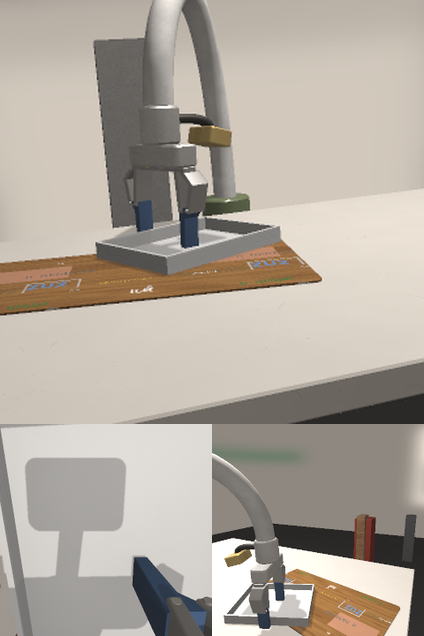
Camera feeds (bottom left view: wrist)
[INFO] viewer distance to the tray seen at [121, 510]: 134 mm
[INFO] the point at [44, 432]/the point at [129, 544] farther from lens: The point at [129, 544]
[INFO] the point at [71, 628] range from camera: 164 mm
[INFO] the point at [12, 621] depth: 162 mm
